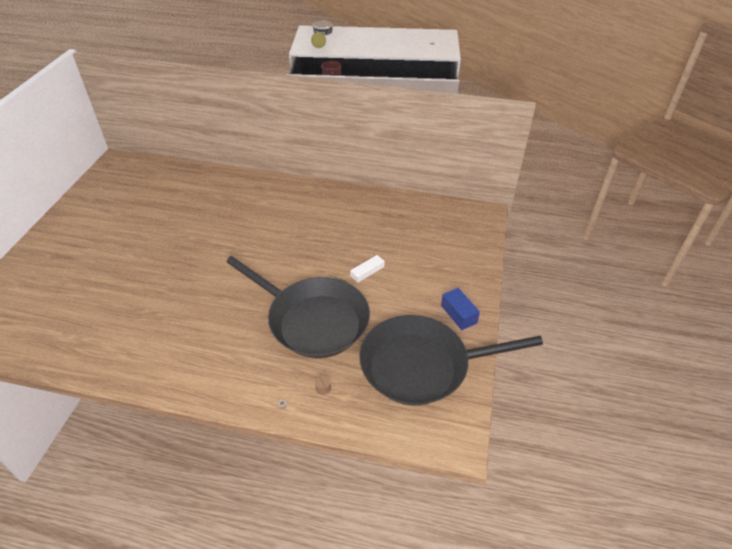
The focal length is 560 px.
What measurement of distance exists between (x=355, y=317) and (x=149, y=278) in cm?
55.3

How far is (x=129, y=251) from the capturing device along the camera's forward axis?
1540 millimetres

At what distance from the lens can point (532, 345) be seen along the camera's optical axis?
1241 mm

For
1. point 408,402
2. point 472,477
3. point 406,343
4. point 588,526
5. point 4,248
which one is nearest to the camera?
point 472,477

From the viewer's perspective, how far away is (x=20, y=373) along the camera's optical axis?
1.261m

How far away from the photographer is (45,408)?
1789mm

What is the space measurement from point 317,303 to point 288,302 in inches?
2.85

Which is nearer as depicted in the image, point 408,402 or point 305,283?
point 408,402

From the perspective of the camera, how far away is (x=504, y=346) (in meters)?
1.244

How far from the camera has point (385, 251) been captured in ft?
5.060

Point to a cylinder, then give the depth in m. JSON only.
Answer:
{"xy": [323, 385], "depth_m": 1.210}

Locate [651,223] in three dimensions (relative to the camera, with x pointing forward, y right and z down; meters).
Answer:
(2.619, 1.323, -0.236)

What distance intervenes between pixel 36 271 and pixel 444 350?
1.081 meters

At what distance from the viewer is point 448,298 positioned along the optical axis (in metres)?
1.360

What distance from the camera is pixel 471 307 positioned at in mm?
1340

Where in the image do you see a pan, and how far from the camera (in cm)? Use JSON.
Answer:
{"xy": [422, 359], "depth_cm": 128.7}

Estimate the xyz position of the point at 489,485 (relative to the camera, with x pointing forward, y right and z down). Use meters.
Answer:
(1.750, 0.382, 0.654)

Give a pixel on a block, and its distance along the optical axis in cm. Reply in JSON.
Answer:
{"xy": [460, 308], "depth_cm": 133.8}

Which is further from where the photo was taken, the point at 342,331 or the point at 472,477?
the point at 342,331

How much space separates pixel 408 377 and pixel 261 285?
427 millimetres
